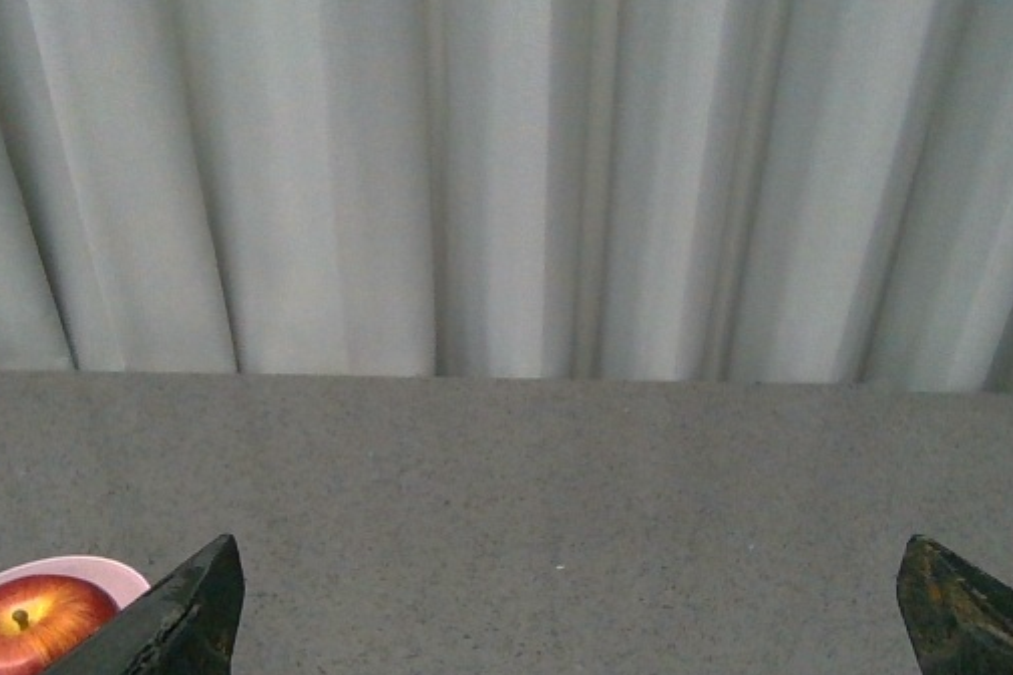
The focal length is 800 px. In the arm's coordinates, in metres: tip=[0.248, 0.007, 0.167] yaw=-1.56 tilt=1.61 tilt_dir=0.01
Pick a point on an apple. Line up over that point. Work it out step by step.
Apple: pixel (21, 625)
Where the gripper would land: below the image
Offset right in the image ≈ -0.222 m
Offset up in the image ≈ 0.183 m
Image right, in the arm's axes = (cos(yaw), sin(yaw)) = (cos(-1.56), sin(-1.56)) = (0.011, -1.000)
Image up, in the arm's axes = (-sin(yaw), cos(yaw)) = (1.000, 0.011)
Move = offset right × image right + offset up × image up = -0.222 × (0.011, -1.000) + 0.183 × (1.000, 0.011) = (0.181, 0.224) m
Target = tip + move = (0.248, 0.007) + (0.181, 0.224) = (0.429, 0.231) m
Length of the move = √(0.181² + 0.224²) = 0.288 m
Lined up already (within 0.02 m)? 0.288 ≥ 0.02, so no
